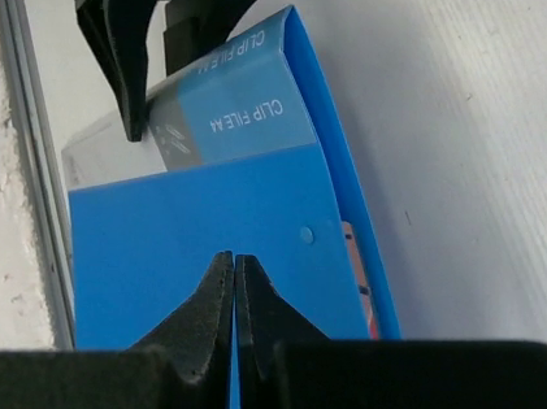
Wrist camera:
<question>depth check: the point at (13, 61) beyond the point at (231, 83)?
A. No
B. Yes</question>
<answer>B</answer>
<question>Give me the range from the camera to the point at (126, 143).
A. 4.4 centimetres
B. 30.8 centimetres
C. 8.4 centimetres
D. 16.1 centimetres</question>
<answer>B</answer>
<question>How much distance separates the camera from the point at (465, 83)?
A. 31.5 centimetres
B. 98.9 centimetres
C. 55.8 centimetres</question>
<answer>A</answer>
